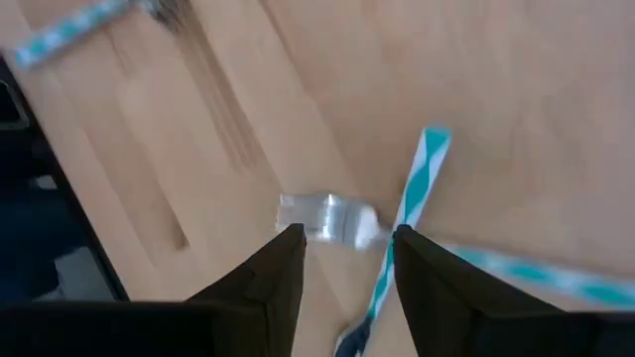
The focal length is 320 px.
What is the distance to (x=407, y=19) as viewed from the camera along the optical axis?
0.17 meters

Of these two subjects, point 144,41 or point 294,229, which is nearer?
point 294,229

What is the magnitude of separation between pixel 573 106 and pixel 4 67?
0.42 meters

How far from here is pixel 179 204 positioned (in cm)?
24.2

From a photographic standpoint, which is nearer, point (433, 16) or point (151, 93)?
point (433, 16)

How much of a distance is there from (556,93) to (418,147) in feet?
0.23

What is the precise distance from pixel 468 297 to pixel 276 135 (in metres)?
0.16

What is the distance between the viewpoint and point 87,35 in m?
0.24

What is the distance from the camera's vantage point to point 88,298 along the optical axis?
0.945 ft

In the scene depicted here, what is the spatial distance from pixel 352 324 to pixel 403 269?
136mm

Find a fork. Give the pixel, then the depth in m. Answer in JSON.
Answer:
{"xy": [332, 220], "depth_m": 0.198}

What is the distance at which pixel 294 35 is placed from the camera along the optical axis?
19.0 cm

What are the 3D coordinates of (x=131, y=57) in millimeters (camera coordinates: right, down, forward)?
(-137, -90, 232)

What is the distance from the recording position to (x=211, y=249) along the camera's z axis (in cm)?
23.9

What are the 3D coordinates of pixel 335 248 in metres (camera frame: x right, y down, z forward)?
(0.011, 0.043, 0.206)

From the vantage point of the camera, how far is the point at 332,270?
0.21 metres

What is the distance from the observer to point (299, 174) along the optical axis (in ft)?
0.67

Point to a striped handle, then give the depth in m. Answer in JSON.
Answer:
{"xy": [409, 202], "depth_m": 0.169}

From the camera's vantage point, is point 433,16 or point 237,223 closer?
point 433,16
